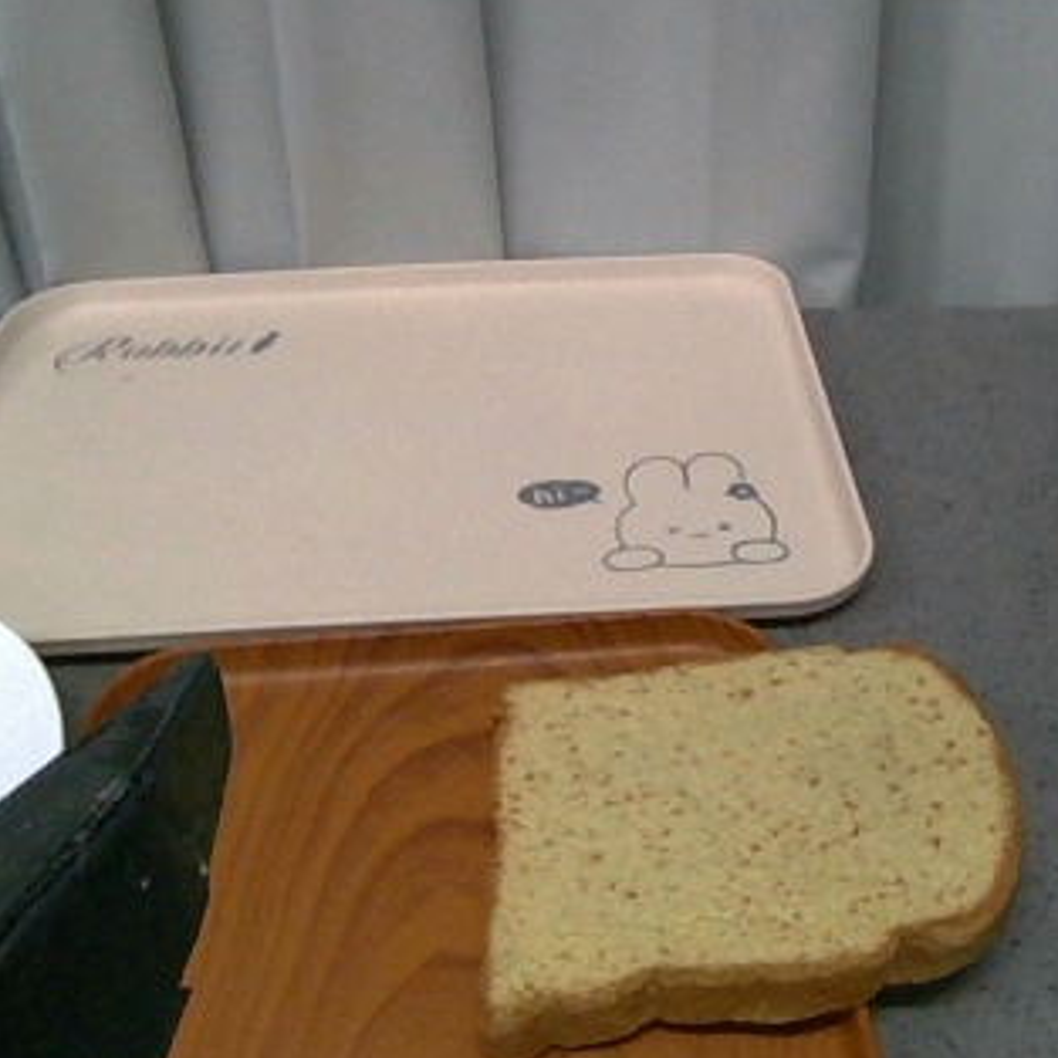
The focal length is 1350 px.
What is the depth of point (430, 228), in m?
0.66
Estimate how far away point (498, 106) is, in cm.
63.8
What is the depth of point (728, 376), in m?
0.61
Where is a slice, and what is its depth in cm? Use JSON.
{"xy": [738, 843], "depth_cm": 35.4}
